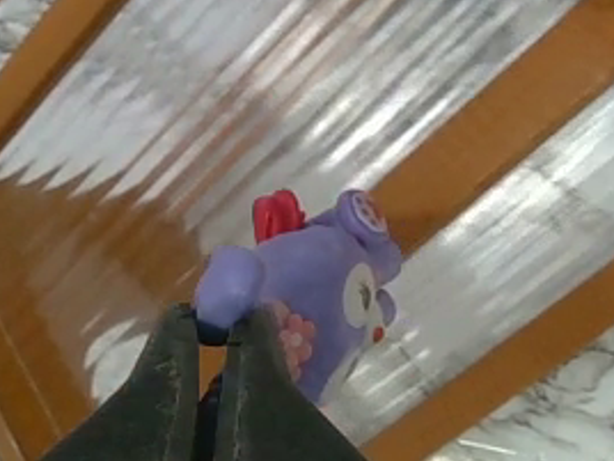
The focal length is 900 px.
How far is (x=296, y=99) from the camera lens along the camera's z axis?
0.435m

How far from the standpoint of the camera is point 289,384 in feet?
0.359

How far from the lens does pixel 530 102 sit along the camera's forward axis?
226 mm

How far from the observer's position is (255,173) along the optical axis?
445mm

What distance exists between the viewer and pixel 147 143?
0.472m

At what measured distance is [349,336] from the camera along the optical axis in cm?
17.0

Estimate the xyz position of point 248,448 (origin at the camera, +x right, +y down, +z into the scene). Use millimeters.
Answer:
(-6, 21, 89)

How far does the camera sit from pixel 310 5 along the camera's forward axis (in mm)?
431

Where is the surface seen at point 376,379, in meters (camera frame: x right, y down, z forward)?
(0.031, 0.068, 0.416)

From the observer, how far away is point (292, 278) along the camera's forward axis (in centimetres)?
15.2

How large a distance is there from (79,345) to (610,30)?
0.724ft

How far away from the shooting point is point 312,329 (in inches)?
6.16

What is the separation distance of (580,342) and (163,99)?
24.3 cm

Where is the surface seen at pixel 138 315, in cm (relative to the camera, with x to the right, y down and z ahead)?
(-7.2, 3.6, 38.1)

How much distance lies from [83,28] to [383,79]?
162 mm

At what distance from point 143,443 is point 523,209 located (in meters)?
0.315

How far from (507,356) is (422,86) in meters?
0.125

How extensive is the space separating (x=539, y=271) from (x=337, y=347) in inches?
9.20
